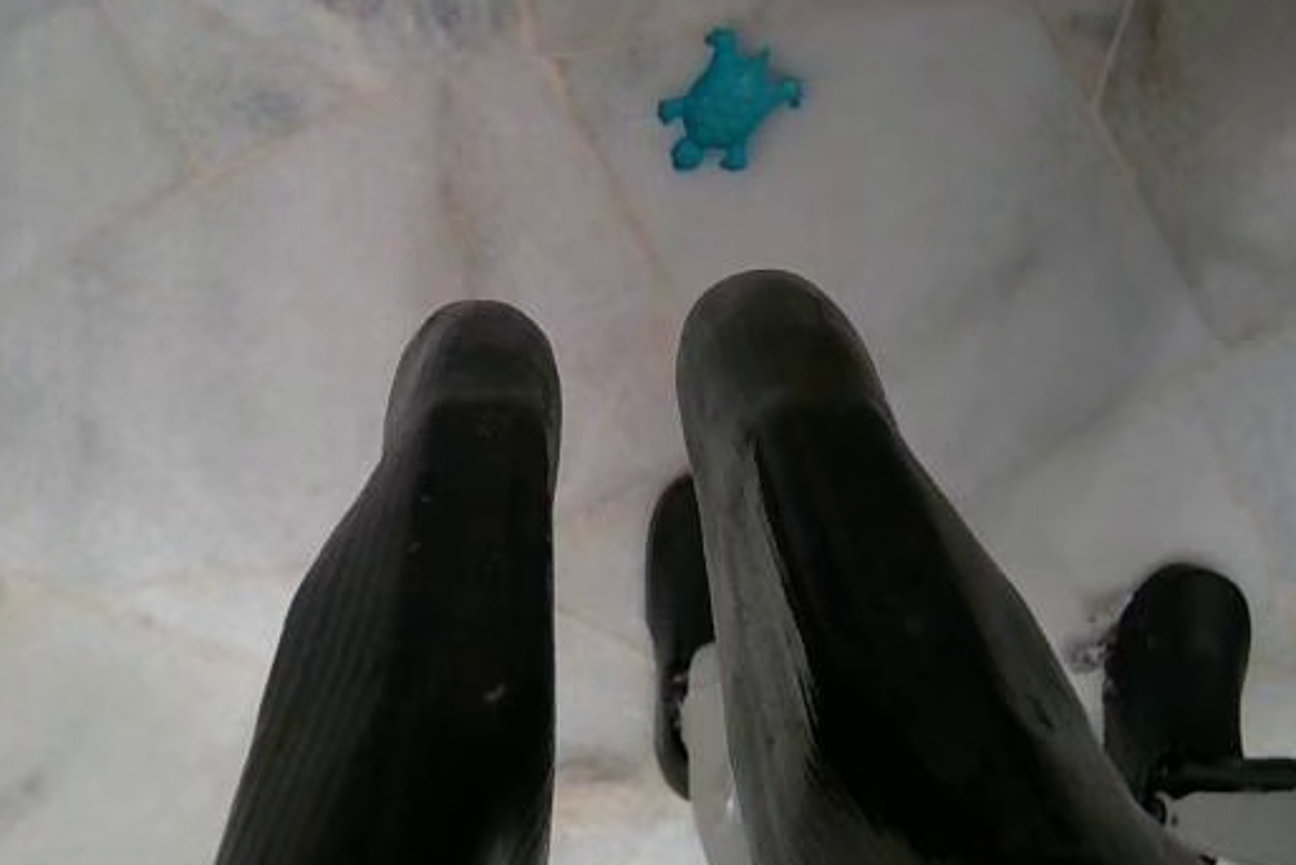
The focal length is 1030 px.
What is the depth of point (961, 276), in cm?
65.0
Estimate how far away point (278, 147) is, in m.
0.692
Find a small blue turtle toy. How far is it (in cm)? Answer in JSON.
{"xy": [734, 92], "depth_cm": 66.3}
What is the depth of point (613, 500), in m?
0.660
